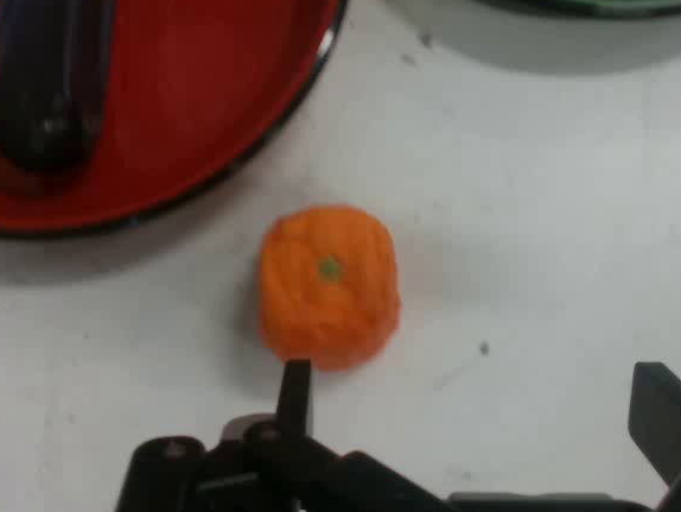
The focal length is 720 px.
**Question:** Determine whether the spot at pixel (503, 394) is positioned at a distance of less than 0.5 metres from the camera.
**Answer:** yes

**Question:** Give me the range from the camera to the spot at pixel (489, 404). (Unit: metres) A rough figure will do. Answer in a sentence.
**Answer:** The z-distance from the camera to the spot at pixel (489, 404) is 0.29 metres.

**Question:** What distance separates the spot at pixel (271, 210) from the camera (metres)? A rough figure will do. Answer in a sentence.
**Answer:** The range from the camera to the spot at pixel (271, 210) is 0.30 metres.

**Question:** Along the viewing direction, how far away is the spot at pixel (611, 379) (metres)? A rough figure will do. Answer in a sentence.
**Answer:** The camera is separated from the spot at pixel (611, 379) by 0.29 metres.

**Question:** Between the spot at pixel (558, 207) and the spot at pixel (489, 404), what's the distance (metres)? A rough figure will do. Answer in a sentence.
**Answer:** The distance separating the spot at pixel (558, 207) and the spot at pixel (489, 404) is roughly 0.09 metres.

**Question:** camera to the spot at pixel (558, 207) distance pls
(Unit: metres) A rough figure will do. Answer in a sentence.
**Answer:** Measured from the camera, the spot at pixel (558, 207) is 0.30 metres away.

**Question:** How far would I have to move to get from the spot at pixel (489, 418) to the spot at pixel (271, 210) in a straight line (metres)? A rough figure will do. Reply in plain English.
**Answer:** Straight-line distance, the spot at pixel (489, 418) to the spot at pixel (271, 210): 0.12 metres.

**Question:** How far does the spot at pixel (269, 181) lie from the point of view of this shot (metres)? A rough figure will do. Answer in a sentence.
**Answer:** From where the picture was taken, the spot at pixel (269, 181) is about 0.31 metres away.

